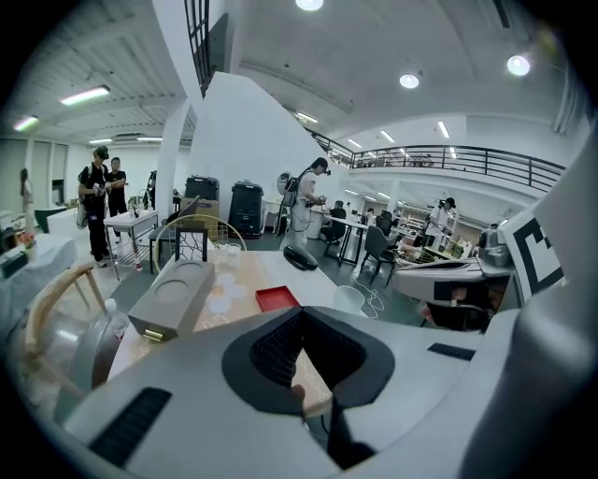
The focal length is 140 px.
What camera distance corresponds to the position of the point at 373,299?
4.975 ft

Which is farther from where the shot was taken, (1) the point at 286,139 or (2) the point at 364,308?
(1) the point at 286,139

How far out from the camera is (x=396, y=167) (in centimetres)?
389.9

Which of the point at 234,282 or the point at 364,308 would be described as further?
the point at 364,308

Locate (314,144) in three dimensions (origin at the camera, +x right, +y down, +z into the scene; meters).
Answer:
(0.361, -2.479, 3.294)

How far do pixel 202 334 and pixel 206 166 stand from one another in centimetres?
317.3

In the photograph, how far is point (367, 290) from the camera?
170.4 cm

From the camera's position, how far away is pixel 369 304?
143.0 cm

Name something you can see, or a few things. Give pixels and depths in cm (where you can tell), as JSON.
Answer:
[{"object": "cup", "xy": [348, 299]}, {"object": "tray", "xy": [277, 298], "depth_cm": 39.1}]

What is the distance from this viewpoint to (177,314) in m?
0.191

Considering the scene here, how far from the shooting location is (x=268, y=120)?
252.9cm

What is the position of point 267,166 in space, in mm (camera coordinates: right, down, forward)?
(-733, -1603, 2902)

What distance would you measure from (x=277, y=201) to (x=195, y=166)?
186.6cm

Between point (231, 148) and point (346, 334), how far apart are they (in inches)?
129.93

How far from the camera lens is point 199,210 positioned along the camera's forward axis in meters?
1.821

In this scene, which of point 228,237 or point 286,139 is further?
point 286,139

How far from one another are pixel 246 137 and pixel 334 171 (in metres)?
2.575

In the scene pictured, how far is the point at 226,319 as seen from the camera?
283mm
